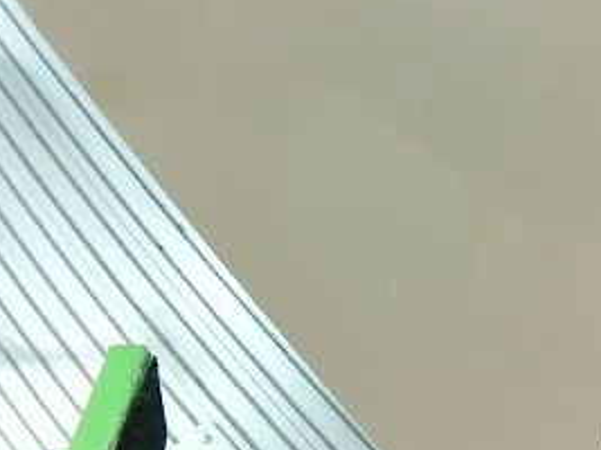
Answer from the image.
The spot at (597,97) appears at a camera distance of 736 mm.
Of the spot at (217,318) and the spot at (480,401), the camera is closer to the spot at (480,401).
In camera coordinates, the spot at (503,372) has a depth of 693 mm.
Between the spot at (196,147) and the spot at (136,237), the object deeper in the scene is the spot at (136,237).
The z-distance from the camera to the spot at (203,118) is 755 mm.
Between the spot at (597,97) and the spot at (136,237), the distance is 501 mm.
A string stretched from the spot at (217,318) to the spot at (196,147) would measure 199 mm.
